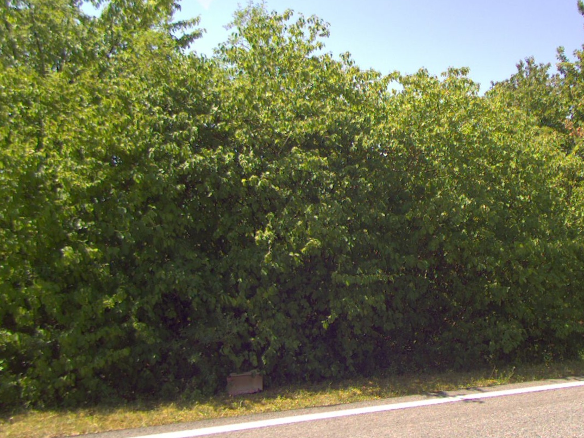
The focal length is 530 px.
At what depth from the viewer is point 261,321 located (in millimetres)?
6073

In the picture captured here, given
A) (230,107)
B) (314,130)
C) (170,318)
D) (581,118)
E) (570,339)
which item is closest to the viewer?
(314,130)

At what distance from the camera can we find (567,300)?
825 cm

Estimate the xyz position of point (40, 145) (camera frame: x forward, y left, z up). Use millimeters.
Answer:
(6273, 2784, 781)

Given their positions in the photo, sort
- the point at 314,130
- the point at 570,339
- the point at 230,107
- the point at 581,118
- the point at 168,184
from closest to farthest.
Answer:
the point at 168,184 < the point at 314,130 < the point at 230,107 < the point at 570,339 < the point at 581,118

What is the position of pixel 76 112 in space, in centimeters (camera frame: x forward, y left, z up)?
(621, 237, 112)

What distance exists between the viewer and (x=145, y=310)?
18.9 feet

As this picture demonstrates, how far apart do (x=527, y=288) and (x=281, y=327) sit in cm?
365

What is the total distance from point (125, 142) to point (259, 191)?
160cm

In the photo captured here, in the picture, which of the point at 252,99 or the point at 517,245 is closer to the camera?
the point at 252,99

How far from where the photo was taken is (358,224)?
6.99 metres

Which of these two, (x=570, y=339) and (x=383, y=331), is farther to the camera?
(x=570, y=339)

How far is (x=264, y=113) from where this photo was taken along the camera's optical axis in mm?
6152

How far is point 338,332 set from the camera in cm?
718

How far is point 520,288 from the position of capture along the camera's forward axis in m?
7.86

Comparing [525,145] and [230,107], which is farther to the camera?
[525,145]

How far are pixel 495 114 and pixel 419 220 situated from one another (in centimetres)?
256

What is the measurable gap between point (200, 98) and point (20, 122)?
2.06m

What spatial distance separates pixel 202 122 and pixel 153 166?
32.6 inches

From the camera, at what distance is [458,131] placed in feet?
25.6

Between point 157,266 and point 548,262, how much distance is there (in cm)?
546

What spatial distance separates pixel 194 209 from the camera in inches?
270

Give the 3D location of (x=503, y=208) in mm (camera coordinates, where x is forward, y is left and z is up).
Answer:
(7809, -3191, 155)
